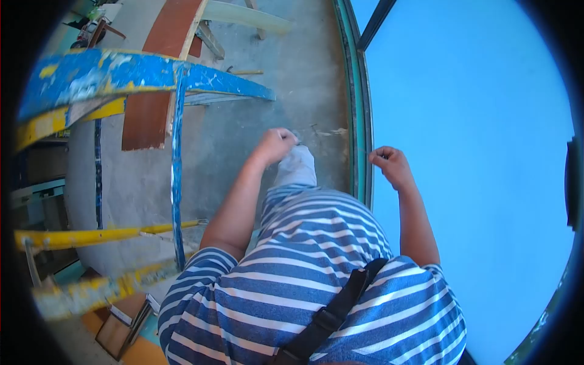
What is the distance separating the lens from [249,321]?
0.469ft

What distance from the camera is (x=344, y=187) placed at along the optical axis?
4.229 feet

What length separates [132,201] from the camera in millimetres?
1385

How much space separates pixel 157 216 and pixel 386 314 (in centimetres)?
188.6

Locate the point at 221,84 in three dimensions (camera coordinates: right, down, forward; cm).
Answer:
(-23.5, -31.3, 49.3)

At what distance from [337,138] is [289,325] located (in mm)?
1280

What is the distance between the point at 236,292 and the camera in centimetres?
17.2

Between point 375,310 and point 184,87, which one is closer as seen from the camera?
point 375,310

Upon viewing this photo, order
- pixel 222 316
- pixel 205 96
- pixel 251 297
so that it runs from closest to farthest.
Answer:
1. pixel 222 316
2. pixel 251 297
3. pixel 205 96

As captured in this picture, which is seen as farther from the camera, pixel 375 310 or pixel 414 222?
pixel 414 222

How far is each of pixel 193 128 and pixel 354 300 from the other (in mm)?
1567

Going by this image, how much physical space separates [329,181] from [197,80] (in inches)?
41.41

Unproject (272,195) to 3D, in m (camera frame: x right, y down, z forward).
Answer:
(-0.075, 0.035, 0.587)

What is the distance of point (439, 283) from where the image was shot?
196mm

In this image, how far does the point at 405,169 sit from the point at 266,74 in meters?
1.240

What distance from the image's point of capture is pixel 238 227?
0.363 metres

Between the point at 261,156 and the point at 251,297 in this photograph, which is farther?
the point at 261,156

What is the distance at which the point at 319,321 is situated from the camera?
0.147m

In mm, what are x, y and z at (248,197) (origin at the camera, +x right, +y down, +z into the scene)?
(-105, 30, 403)

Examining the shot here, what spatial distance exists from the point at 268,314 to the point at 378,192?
113.1cm

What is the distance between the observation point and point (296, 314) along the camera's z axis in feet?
0.509

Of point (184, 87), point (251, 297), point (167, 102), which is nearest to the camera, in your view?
point (251, 297)

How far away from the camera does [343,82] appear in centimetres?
121.0
